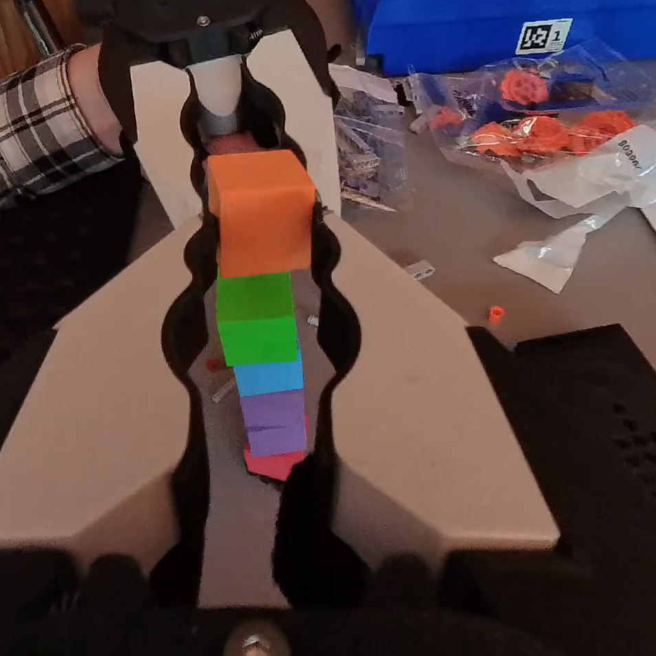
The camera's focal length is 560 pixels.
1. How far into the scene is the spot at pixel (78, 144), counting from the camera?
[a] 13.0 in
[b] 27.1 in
a
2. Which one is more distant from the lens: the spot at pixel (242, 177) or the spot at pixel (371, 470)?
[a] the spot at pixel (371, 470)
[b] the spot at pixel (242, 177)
b
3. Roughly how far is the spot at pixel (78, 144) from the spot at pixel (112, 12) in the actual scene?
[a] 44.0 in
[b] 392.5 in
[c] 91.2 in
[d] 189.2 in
c
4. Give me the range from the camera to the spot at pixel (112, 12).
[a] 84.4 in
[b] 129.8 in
a
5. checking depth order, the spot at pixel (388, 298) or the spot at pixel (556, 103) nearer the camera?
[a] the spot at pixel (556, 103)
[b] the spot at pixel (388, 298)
b
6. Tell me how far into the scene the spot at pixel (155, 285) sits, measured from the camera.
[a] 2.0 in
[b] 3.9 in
b
